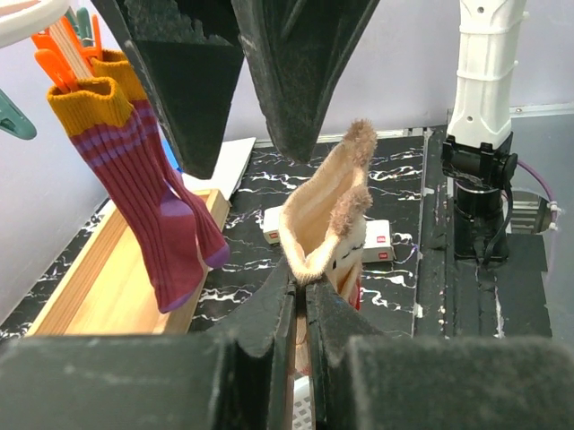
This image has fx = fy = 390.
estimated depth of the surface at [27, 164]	76.0 cm
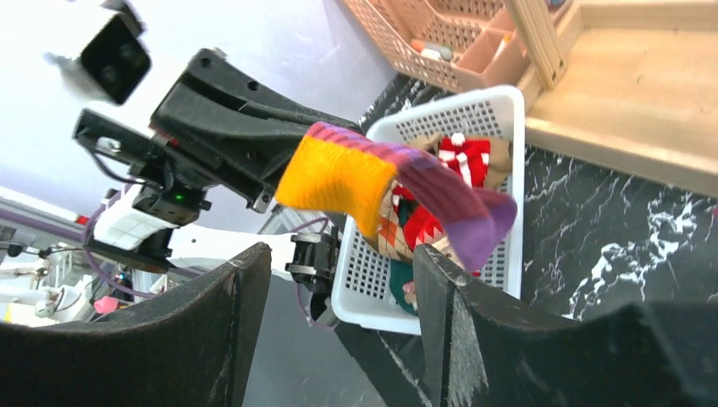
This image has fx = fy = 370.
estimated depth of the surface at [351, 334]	61.6 cm
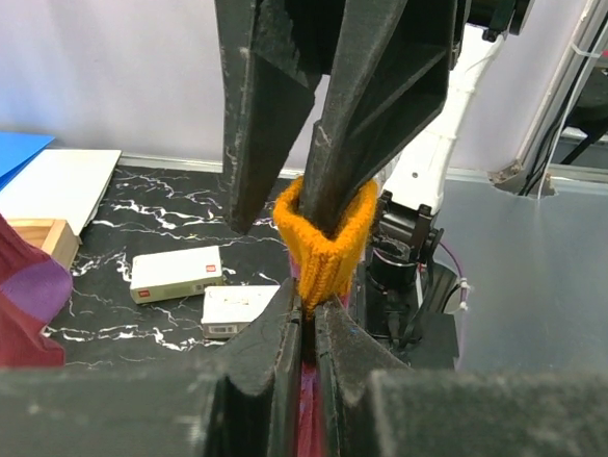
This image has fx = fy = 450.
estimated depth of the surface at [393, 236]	51.5 cm
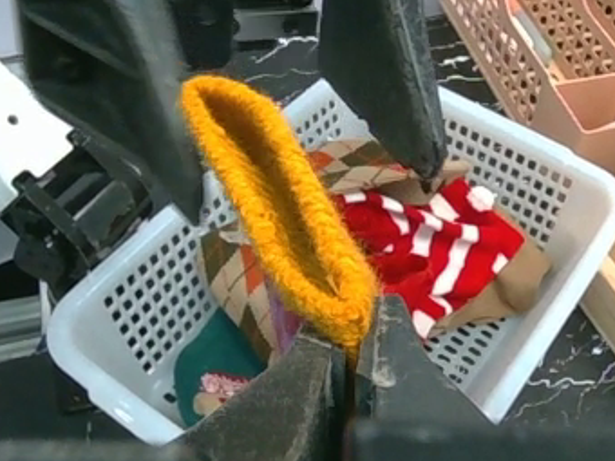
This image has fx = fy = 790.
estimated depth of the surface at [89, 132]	20.9 cm
